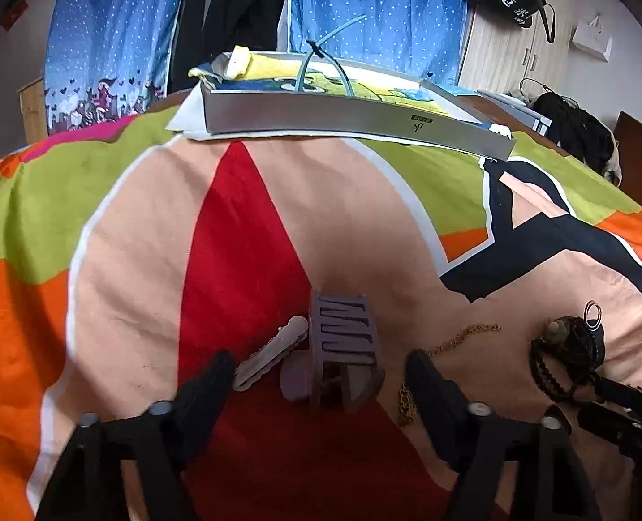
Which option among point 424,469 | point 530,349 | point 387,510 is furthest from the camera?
point 530,349

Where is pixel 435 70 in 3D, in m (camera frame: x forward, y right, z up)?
(0.764, 0.415, 0.706)

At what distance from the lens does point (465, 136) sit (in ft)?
0.778

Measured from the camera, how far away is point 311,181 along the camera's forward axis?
20.2 cm

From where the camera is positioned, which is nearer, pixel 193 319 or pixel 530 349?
pixel 193 319

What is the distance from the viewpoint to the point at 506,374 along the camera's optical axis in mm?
139

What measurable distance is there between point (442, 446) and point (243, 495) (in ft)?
0.282

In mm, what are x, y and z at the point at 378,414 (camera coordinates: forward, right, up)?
(130, 32, -83)

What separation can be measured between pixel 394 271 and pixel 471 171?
0.142m

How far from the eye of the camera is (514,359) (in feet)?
0.501

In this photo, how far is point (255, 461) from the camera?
0.100m

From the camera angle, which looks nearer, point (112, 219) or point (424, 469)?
point (424, 469)

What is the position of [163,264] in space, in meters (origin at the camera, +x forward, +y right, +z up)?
(0.147, -0.095, -0.001)

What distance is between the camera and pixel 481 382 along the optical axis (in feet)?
0.451

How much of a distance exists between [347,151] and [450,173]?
98mm

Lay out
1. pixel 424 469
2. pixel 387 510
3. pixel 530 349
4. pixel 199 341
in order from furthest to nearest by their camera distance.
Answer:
pixel 530 349 → pixel 199 341 → pixel 424 469 → pixel 387 510

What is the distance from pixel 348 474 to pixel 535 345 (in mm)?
184

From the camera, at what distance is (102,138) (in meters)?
0.273

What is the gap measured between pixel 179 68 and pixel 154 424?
41.29 inches

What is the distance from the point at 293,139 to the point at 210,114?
0.071 metres

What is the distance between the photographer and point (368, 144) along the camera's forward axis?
0.221 m

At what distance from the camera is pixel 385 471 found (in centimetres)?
10.1
